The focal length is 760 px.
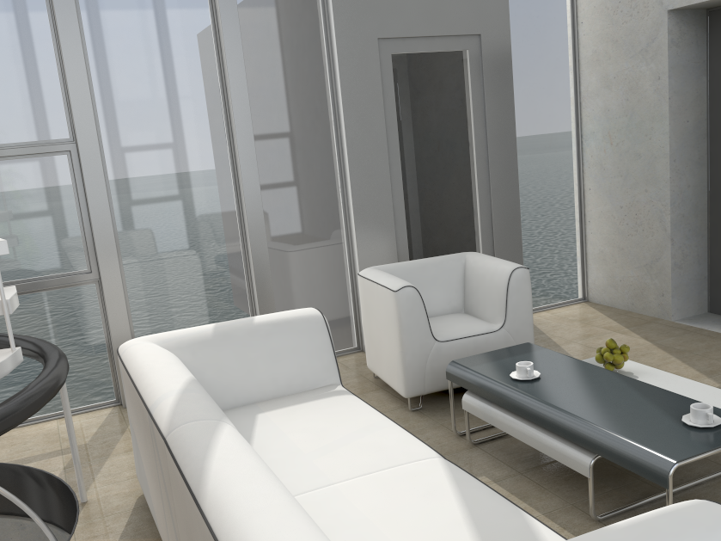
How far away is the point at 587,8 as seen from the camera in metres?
5.64

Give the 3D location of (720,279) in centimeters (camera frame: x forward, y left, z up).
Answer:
(531, -255, -7)

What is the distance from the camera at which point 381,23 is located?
5.05 metres

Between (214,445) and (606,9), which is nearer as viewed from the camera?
(214,445)

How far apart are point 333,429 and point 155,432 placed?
78cm

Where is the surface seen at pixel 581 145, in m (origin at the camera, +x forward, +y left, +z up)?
(5.92, -1.72, 0.97)

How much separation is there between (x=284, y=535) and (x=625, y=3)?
16.0ft

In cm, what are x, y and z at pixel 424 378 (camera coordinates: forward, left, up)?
(409, -34, -58)

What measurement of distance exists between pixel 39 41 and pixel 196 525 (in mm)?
3434

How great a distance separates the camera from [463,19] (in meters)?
5.29

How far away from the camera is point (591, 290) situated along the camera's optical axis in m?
6.08

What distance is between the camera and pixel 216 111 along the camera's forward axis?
15.8 feet

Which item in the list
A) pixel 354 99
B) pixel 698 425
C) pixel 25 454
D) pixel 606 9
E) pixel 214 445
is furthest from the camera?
pixel 606 9

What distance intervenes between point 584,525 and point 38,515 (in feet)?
8.76

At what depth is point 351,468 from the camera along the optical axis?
2601mm

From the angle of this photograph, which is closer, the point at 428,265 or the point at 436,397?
the point at 436,397

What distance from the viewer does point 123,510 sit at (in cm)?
333

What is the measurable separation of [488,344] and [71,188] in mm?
2578

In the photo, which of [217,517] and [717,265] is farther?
[717,265]

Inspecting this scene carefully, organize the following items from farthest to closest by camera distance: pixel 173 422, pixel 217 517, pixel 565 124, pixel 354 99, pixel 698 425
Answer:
pixel 565 124 > pixel 354 99 > pixel 698 425 > pixel 173 422 > pixel 217 517

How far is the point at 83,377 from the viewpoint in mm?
4687

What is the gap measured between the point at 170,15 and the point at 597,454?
11.6 ft

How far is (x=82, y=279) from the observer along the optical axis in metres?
4.58
